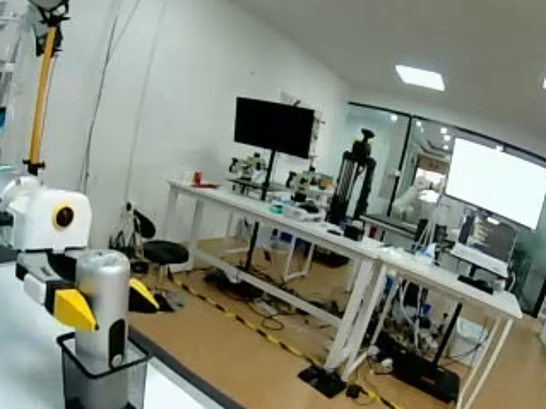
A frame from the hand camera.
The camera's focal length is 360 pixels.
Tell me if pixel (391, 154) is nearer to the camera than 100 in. no
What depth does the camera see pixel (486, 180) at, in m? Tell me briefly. Pixel (486, 180) lies at roughly 1.812 m from the camera.
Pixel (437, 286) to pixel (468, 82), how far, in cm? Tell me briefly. The direct distance between pixel (437, 286) and pixel (468, 82) works out to 345.4 cm.
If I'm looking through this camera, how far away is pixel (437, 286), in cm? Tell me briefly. Along the camera's viewing axis, pixel (437, 286) is 154.9 cm out.
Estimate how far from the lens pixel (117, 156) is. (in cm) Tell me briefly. The distance from the camera to pixel (117, 156) is 267.4 cm.
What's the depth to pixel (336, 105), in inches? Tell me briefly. The estimated depth of pixel (336, 105) from the camera is 222.5 in.
